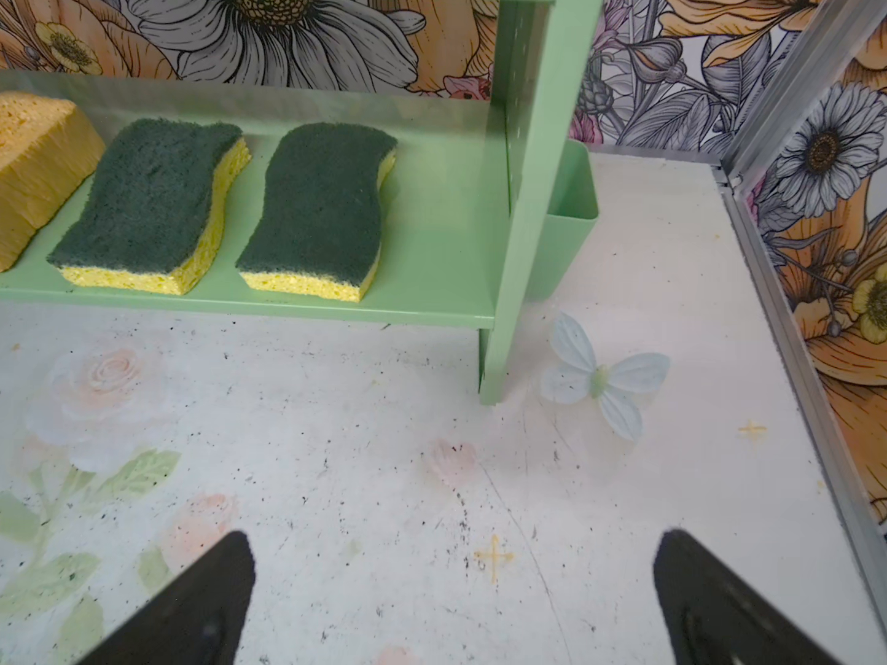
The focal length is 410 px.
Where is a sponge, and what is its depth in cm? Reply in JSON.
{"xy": [144, 236], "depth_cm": 21.4}
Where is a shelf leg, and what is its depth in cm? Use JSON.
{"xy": [545, 72], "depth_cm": 11.9}
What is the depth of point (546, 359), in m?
0.356
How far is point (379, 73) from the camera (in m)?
0.495
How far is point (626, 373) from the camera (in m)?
0.353
